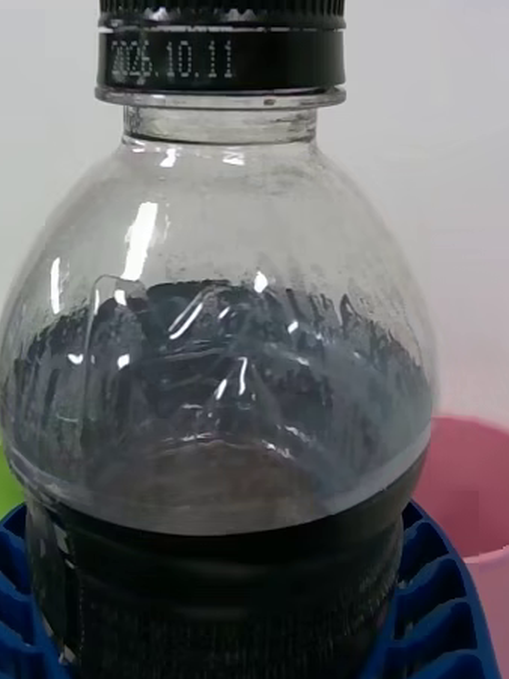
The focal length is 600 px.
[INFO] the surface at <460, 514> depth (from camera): 44.4 centimetres
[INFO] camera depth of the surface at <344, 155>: 42.0 centimetres
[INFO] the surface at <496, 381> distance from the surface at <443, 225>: 11.6 centimetres
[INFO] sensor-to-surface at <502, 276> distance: 39.9 centimetres
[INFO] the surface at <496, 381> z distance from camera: 42.7 centimetres
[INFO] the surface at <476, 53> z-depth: 36.2 centimetres
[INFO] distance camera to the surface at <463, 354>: 43.0 centimetres
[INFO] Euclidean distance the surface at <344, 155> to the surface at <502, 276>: 13.4 centimetres
